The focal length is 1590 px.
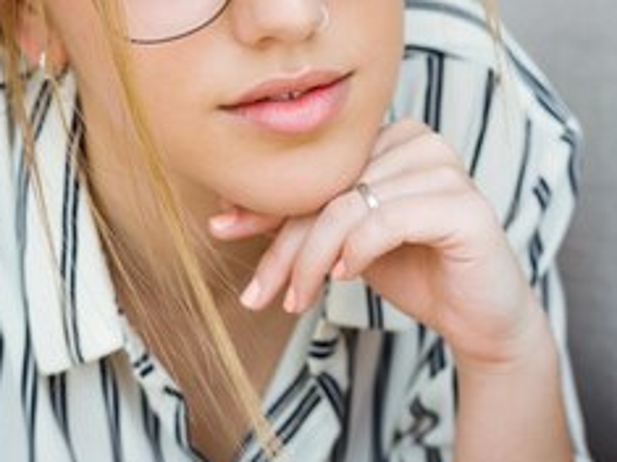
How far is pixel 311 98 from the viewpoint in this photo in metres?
0.80

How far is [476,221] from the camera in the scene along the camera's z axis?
0.85 metres

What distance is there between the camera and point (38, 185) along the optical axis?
0.89m

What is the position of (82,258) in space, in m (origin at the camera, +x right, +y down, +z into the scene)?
(-0.13, 0.02, 0.93)

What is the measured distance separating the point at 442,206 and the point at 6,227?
275 millimetres

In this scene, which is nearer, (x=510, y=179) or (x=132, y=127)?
(x=132, y=127)

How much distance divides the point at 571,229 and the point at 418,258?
0.25 metres

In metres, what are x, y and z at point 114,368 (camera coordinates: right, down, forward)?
(-0.12, 0.08, 0.98)

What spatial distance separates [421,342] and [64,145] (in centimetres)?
28

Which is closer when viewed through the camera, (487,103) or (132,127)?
(132,127)

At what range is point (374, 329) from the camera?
102cm

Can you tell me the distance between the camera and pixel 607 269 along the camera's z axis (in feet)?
3.49

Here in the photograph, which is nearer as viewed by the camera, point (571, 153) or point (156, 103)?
point (156, 103)

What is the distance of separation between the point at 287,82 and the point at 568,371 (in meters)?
0.32

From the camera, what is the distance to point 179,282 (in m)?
0.95

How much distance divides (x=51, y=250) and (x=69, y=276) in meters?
0.02

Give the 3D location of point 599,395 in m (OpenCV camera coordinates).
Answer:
(0.20, 0.11, 1.08)

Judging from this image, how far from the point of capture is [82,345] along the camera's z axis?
0.93m

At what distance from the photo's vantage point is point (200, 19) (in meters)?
0.78

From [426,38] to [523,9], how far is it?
0.12 m

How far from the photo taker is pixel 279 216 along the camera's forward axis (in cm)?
86
